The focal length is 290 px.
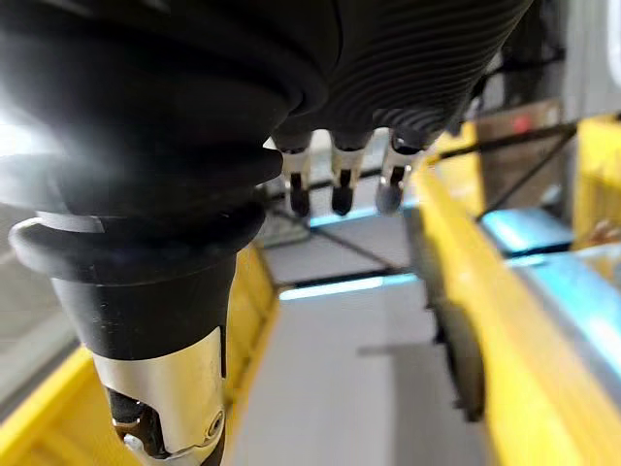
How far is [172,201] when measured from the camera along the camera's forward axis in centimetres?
5.0

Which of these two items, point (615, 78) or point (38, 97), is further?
point (615, 78)

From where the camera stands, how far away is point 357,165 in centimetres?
14.4

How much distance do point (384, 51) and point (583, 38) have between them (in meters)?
1.495

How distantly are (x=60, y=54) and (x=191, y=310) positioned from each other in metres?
0.050

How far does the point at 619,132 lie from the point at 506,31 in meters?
0.999

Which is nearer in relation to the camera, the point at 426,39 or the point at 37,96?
the point at 37,96

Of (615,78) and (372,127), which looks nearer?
(372,127)

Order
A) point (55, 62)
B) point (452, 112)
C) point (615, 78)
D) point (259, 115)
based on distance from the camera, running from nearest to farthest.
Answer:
point (55, 62)
point (259, 115)
point (452, 112)
point (615, 78)

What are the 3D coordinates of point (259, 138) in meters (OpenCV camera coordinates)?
(-0.009, -0.022, 0.061)

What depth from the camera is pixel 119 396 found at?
2.79 inches

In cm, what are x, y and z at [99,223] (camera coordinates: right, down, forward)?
(-3.6, -0.4, 5.2)

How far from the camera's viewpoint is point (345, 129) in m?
0.096

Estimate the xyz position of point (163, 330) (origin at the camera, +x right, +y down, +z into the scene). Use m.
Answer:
(-0.031, 0.019, 0.066)

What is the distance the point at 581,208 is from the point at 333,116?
1.136 metres

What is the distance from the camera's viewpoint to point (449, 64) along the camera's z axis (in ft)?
0.218

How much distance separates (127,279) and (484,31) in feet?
0.273

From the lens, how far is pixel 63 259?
51 millimetres

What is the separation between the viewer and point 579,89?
41.97 inches

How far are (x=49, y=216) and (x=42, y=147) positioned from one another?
0.015m

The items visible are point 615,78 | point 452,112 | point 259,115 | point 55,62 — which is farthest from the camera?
point 615,78

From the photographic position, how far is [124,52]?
35 millimetres

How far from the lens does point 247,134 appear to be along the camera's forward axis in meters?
0.057
